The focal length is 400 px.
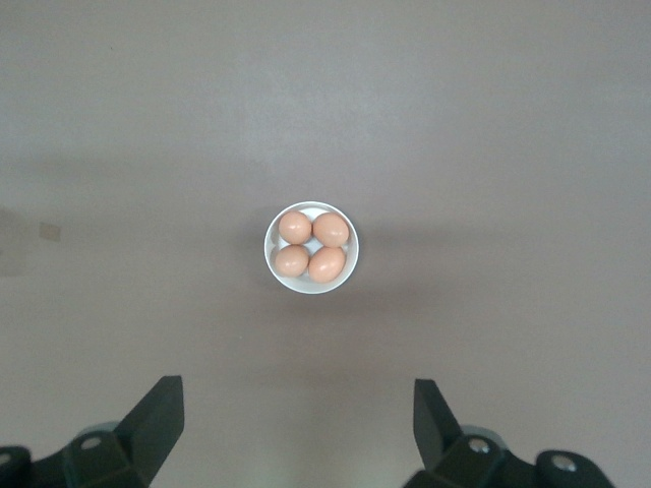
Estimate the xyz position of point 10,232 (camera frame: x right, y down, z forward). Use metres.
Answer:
(-0.443, -0.019, 0.544)

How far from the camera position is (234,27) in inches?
19.18

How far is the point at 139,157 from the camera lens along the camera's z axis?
521 millimetres

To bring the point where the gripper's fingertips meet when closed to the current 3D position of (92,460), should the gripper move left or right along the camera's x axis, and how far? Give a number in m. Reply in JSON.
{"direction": "left", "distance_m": 0.049}

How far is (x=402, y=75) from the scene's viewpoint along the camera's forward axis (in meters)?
0.496

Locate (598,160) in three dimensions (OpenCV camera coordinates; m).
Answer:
(0.356, -0.113, 0.513)

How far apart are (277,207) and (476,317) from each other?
321 millimetres

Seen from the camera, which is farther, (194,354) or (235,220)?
(194,354)

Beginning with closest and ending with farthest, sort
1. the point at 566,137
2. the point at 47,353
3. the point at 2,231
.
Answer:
the point at 566,137 → the point at 2,231 → the point at 47,353

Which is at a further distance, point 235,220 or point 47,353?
point 47,353

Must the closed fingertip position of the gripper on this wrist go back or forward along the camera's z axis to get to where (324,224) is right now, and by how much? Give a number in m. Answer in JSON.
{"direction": "forward", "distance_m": 0.326}

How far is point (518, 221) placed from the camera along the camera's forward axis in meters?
0.531

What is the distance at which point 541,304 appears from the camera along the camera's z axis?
554 millimetres

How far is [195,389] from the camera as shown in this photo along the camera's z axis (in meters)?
0.589

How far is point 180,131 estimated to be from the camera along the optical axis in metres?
0.513

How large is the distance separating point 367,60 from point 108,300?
0.485 metres

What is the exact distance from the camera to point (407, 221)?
53.3 centimetres

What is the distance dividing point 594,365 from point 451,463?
1.987 ft

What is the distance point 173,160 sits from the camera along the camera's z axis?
52.1 cm

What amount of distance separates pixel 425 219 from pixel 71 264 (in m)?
0.499

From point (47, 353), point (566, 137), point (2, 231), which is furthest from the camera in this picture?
point (47, 353)

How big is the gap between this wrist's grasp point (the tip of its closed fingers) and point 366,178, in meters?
0.393

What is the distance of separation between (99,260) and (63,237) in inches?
2.27

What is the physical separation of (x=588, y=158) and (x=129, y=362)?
70.3 centimetres

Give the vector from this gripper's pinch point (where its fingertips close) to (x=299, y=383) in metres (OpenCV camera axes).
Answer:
(-0.032, 0.146, 0.422)

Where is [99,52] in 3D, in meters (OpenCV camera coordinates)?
(-0.291, -0.246, 0.495)

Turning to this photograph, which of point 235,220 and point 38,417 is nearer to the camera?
point 235,220
